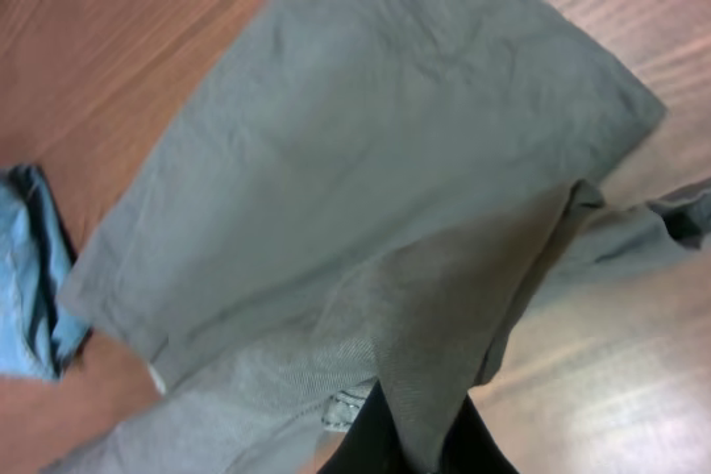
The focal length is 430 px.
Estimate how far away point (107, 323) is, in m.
0.469
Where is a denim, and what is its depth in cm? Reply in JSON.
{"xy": [42, 333], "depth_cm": 46.1}
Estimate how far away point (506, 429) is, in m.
0.332
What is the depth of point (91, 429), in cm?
50.3
